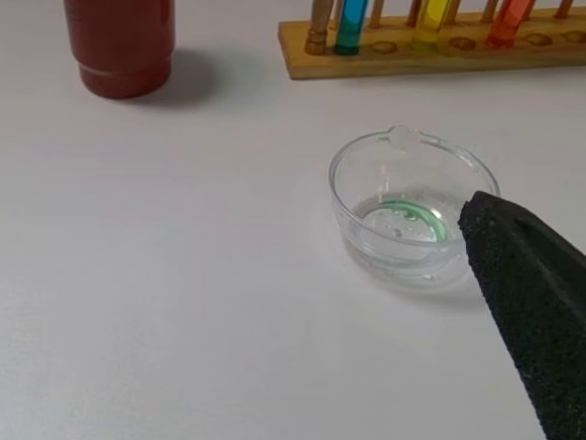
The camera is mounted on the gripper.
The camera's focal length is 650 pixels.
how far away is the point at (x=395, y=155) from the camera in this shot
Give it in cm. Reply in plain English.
Seen from the camera, the point at (x=395, y=155) lies at a depth of 41.4cm.
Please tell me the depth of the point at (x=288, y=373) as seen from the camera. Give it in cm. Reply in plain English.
The point at (x=288, y=373) lies at roughly 32.6cm from the camera.
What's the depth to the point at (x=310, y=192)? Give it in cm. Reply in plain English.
The depth of the point at (x=310, y=192) is 41.7cm.
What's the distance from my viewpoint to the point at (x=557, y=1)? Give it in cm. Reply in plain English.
The camera is separated from the point at (x=557, y=1) by 60.1cm.
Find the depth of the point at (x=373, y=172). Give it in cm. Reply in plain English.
In camera coordinates, the point at (x=373, y=172) has a depth of 41.5cm.
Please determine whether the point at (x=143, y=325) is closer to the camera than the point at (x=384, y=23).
yep
